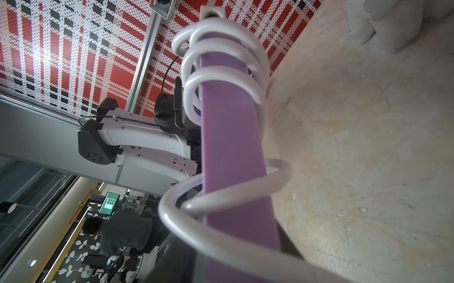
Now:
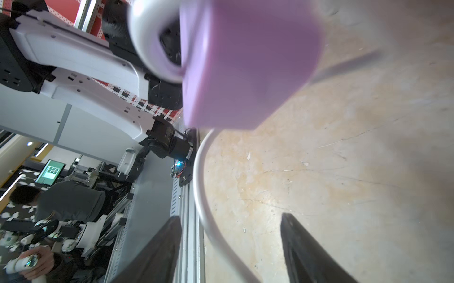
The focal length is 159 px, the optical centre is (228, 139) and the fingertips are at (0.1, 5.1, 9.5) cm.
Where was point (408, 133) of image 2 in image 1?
out of view
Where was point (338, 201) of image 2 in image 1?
[414, 259]
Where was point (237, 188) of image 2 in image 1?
[288, 230]
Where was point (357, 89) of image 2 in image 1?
[410, 126]
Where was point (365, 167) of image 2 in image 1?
[441, 220]
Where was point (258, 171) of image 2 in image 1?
[307, 214]
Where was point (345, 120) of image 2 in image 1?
[403, 162]
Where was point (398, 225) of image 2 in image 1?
out of view
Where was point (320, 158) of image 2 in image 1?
[380, 204]
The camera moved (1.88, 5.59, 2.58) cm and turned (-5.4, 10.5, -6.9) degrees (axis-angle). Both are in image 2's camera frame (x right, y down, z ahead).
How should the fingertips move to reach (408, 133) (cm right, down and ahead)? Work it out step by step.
Same point in image 1: out of view, so can't triangulate
Depth by eye ≈ 17.2 cm
Right of the camera = (x - centre x) * depth / focal length = (408 - 228) * 17.2 / 159 = 19.5 cm
Down from the camera = (y - centre y) * depth / focal length = (133 - 139) * 17.2 / 159 = -0.6 cm
Offset = (right, down, depth) - fingertips = (19.5, -0.6, 17.2) - (0.1, 5.1, 9.5) = (19.4, -5.7, 7.7) cm
Between the fingers? no
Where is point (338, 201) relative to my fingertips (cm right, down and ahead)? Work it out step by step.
Same point in image 1: (414, 259)
Lens distortion: small
Without the rotation = (414, 259) rotated by (5.4, -10.5, 6.9) degrees = (338, 236)
Disparity in y = 236 - 201 = 35 px
Pixels from centre = 236 - 139 = 97 px
Depth = (focal length * move down - pixels from centre * move ahead) / disparity = (159 * 5.59 - 97 * 2.58) / 35 = (888.81 - 250.26) / 35 = 638.55 / 35 = 18.2 cm
Right of the camera ≈ 12.6 cm
Down from the camera ≈ 6.7 cm
Offset = (right, down, depth) - fingertips = (12.6, 6.7, 18.2) - (0.1, 5.1, 9.5) = (12.5, 1.6, 8.7) cm
Between the fingers? no
